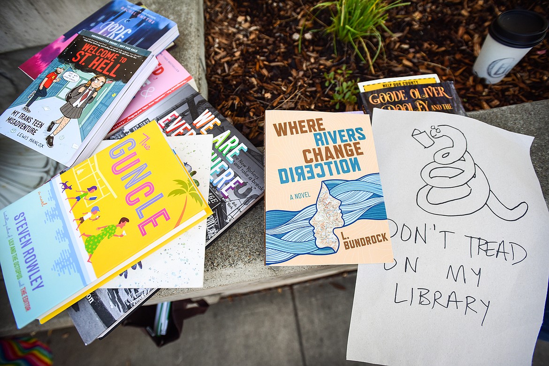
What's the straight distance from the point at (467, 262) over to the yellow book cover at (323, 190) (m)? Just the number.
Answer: 0.208
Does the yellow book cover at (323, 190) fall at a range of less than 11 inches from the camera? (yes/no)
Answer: No.
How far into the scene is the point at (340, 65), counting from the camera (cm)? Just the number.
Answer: 63.8
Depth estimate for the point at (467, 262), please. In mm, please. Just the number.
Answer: 460
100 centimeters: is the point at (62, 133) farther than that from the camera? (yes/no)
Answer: No.
